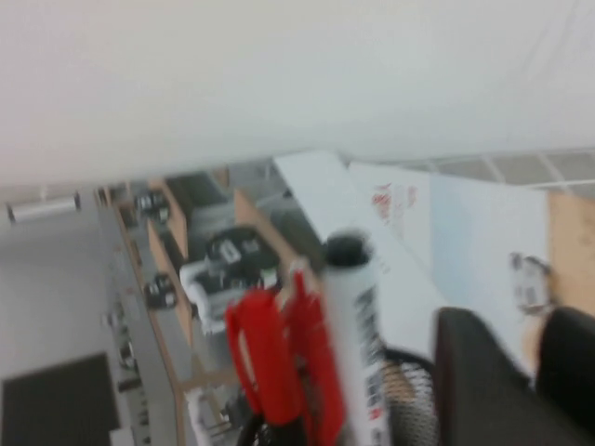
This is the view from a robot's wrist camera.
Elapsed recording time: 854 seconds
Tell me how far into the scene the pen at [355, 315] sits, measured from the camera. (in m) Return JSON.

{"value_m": 0.172}

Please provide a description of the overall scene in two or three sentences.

The photograph is a blurred, tilted view of slender upright items, including bright red ones and a white one with a dark top. Behind them are a grey surface with assorted objects and some pale and tan panels, beneath a plain whitish area. Dark, out-of-focus shapes intrude at the lower right.

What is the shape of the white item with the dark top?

It is long, slender and roughly cylindrical.

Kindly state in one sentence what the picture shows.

The picture shows red and white pen-like items standing close together in front of a blurred, cluttered background.

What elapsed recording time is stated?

The stated elapsed recording time is 854 seconds.

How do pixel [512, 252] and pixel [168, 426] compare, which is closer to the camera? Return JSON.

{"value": "pixel [168, 426]"}

